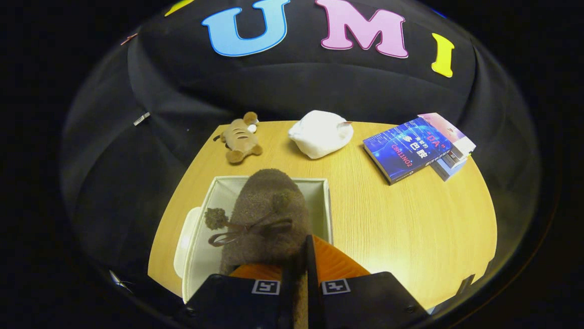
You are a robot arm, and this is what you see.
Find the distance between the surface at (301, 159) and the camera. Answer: 50.1 cm
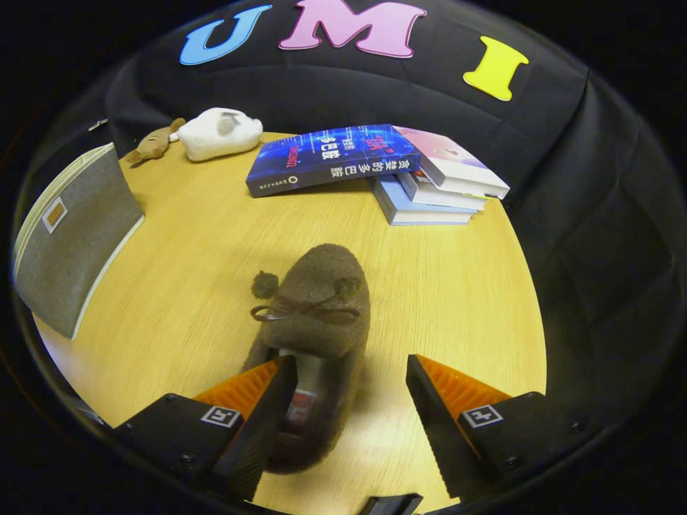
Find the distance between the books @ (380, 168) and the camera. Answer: 32.9 cm
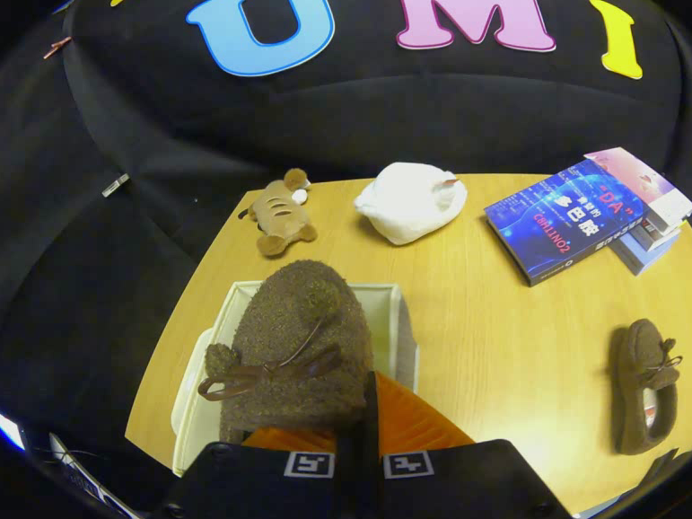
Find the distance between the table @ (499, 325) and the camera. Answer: 36.8 cm
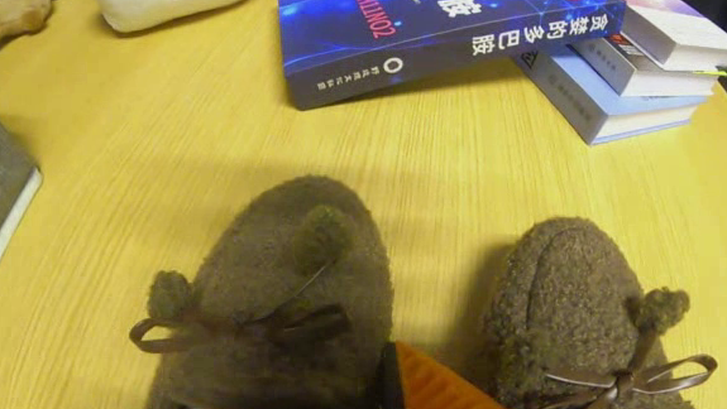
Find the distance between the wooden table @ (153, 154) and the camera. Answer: 25.8 cm
